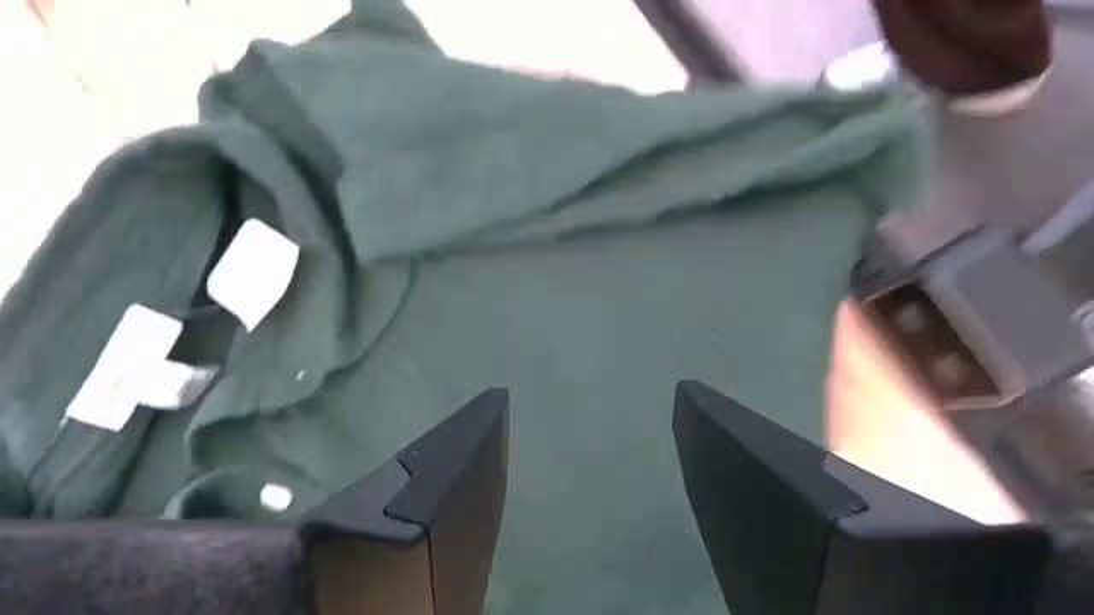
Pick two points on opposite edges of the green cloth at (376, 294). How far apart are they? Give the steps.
Real span ~ 28.9 cm
Edges: (52, 235), (822, 376)
Span in pixels = sqrt((822 - 52)**2 + (376 - 235)**2) = 783 px
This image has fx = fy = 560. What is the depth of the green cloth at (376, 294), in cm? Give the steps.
Distance = focal length * real span / span in pixels = 560 * 28.9 / 783 = 20.7 cm
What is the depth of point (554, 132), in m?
0.208
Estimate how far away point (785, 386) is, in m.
0.197
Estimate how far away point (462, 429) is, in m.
0.081
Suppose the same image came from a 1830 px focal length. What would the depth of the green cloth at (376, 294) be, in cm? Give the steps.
Distance = focal length * real span / span in pixels = 1830 * 28.9 / 783 = 67.5 cm
